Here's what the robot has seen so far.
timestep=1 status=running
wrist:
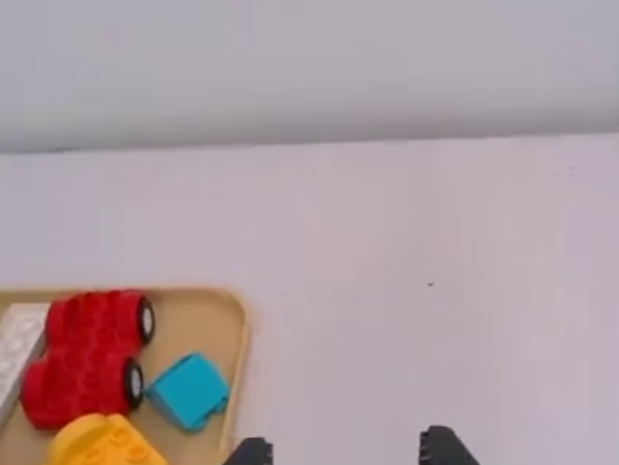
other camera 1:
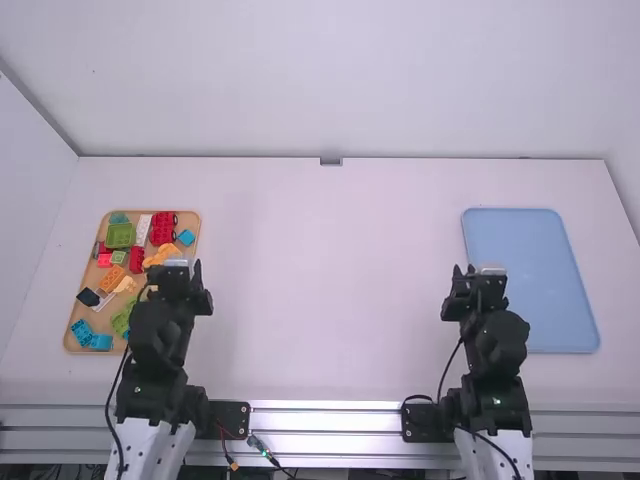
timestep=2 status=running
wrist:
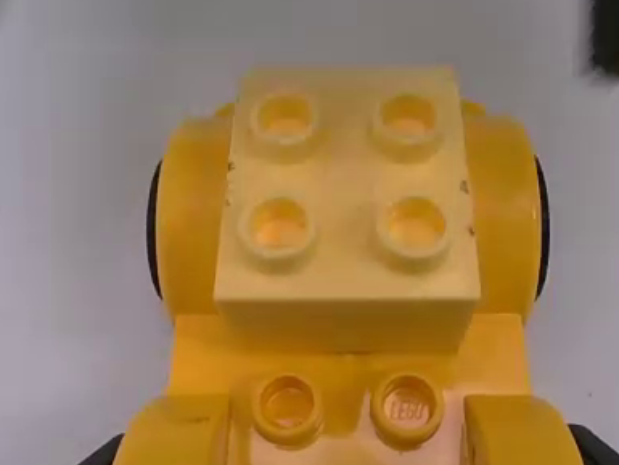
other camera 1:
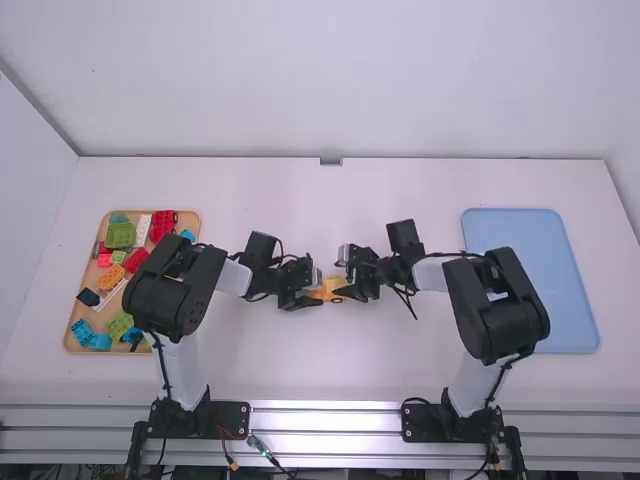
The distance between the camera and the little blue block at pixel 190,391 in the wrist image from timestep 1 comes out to 35 cm.
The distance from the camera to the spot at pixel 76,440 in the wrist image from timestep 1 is 32 cm.
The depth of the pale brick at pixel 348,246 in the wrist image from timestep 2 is 8 cm.
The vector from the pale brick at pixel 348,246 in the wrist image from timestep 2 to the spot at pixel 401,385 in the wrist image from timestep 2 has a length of 2 cm.
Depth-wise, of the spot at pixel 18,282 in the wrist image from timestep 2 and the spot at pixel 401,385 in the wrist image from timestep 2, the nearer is the spot at pixel 401,385 in the wrist image from timestep 2.
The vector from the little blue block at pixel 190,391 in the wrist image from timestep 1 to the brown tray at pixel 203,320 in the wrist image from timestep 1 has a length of 7 cm.
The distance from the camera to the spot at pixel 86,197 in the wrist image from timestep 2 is 13 cm.
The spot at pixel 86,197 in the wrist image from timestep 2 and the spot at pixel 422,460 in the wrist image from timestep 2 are 9 cm apart.
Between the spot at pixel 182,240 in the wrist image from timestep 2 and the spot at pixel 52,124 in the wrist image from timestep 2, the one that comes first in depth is the spot at pixel 182,240 in the wrist image from timestep 2.
